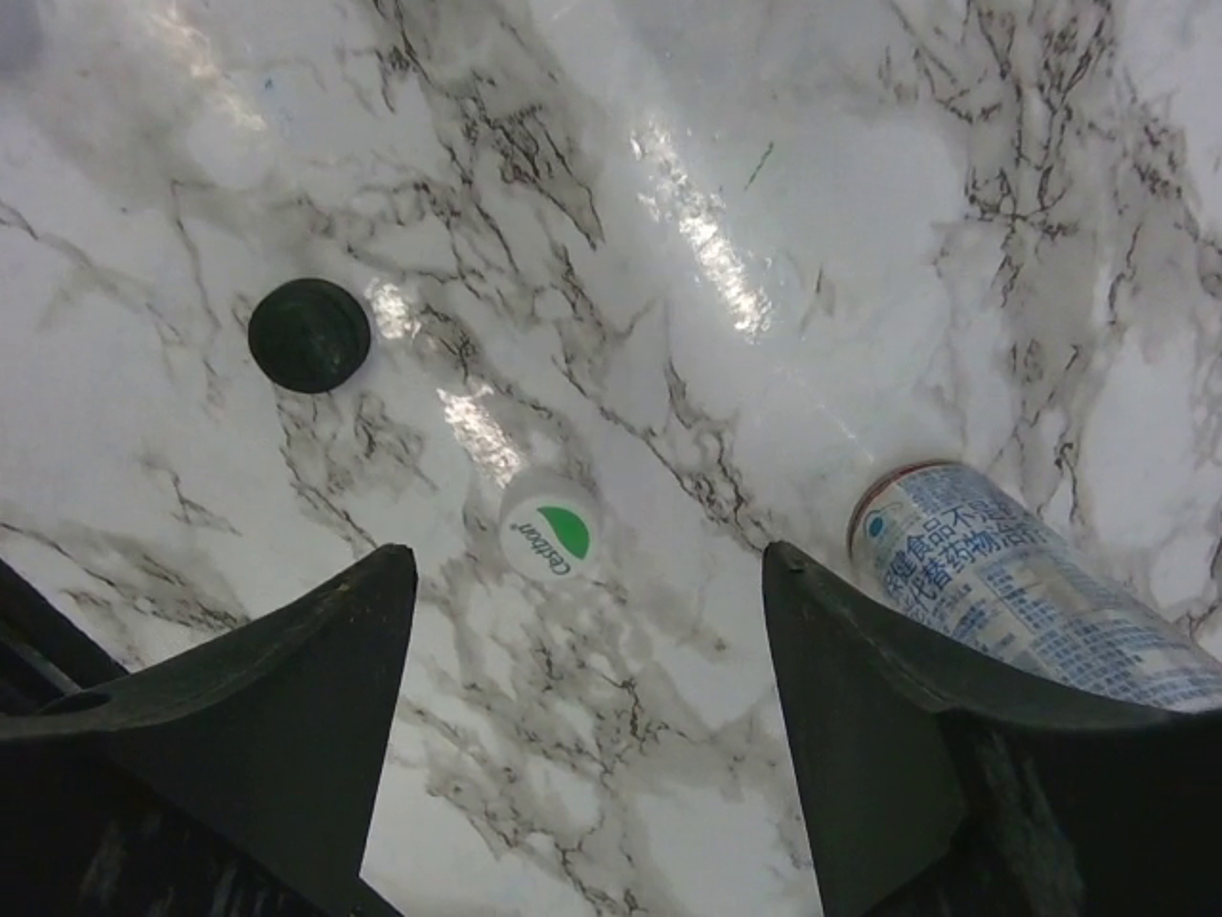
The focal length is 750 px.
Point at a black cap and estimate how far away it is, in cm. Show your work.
Pixel: (308, 333)
Opposite edges: (268, 294), (349, 375)
Apparent size = √((349 - 268)² + (375 - 294)²) = 115 px
Actual size ≈ 3.0 cm
Depth = focal length · actual size / apparent size = 750 · 3.0 / 115 = 19.6 cm
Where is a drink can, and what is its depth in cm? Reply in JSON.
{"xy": [961, 558], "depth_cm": 19.8}
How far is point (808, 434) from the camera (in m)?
0.235
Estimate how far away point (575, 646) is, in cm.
26.0
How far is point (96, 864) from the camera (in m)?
0.061
